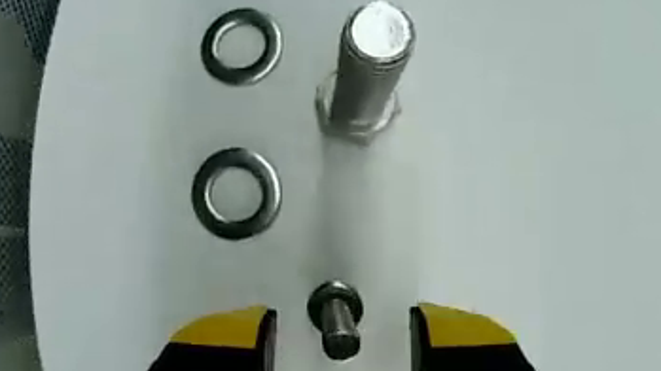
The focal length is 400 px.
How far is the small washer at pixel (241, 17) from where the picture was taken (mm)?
approx. 176 millimetres

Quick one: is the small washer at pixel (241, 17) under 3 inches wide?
yes

